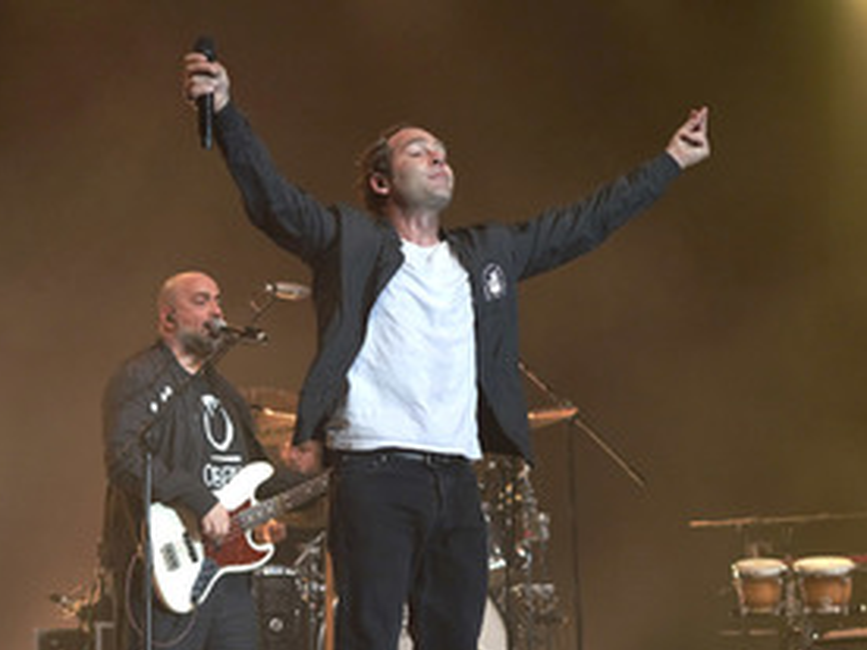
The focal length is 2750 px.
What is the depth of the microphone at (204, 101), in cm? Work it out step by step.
Opposite edges: (204, 36), (207, 150)
True size across the view ≈ 26.2 cm
Apparent size = √((207 − 204)² + (150 − 36)²) = 114 px
Depth = focal length × true size ÷ apparent size = 2750 × 26.2 ÷ 114 = 632.0 cm
